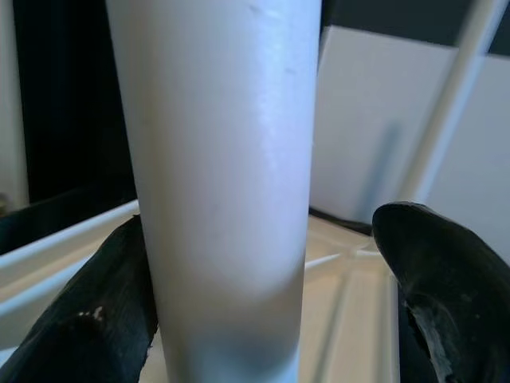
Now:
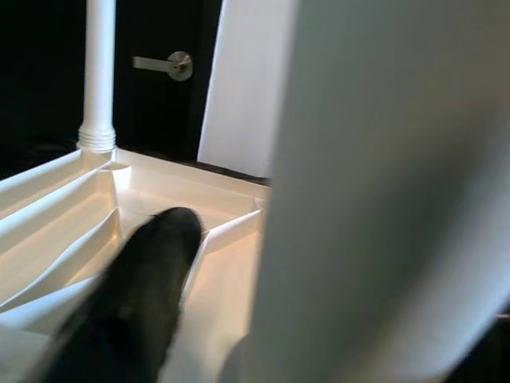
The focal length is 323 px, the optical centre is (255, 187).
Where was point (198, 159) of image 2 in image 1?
hidden
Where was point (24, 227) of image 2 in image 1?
hidden
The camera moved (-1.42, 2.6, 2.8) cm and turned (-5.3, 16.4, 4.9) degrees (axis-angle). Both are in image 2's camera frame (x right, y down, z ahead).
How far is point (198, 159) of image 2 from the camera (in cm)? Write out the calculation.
Same point in image 1: hidden, so can't triangulate
Depth ≈ 66.5 cm
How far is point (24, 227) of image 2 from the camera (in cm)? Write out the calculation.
Same point in image 1: hidden, so can't triangulate
Depth ≈ 29.5 cm
